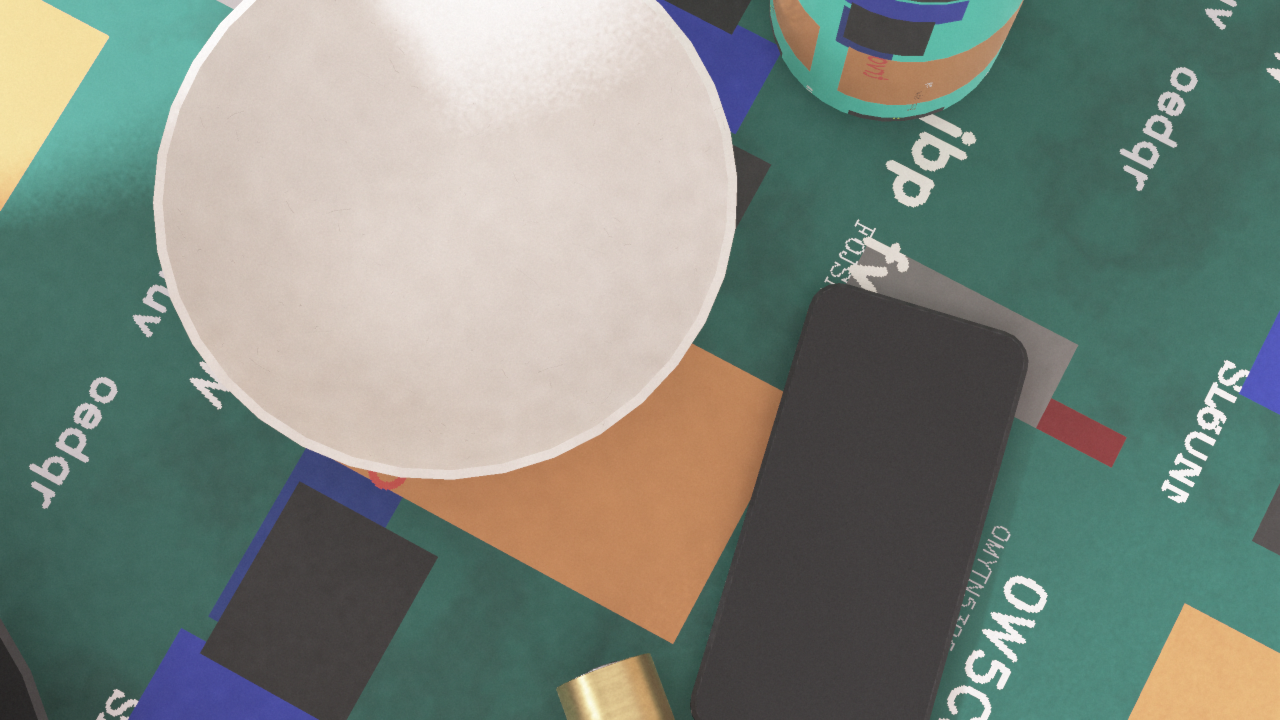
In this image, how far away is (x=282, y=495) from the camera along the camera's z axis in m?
0.743

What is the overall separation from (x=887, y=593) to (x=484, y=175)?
0.660 feet

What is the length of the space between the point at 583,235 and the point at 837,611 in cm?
15.6

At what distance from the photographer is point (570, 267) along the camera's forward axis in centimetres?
75.5

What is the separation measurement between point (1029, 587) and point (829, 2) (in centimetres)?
20.9

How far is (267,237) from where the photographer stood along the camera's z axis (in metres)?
0.743

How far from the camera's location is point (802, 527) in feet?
2.403

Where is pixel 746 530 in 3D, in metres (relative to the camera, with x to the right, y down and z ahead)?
(0.036, 0.057, 0.733)

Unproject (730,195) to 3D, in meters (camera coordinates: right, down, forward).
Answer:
(0.029, -0.053, 0.697)

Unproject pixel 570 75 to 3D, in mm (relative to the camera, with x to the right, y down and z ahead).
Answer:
(-24, -98, 752)

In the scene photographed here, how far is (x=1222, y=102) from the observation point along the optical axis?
0.772m

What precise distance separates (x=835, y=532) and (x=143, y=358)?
0.806 feet

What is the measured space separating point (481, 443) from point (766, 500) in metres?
0.099

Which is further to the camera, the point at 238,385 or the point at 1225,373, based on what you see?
the point at 1225,373

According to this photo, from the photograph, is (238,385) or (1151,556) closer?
(238,385)

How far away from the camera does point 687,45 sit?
707 mm

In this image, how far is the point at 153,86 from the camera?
2.538 feet

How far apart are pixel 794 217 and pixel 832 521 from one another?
109 millimetres

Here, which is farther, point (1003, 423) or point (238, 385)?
point (1003, 423)

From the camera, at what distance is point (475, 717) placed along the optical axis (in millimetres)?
728

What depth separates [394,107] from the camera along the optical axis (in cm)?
76.3
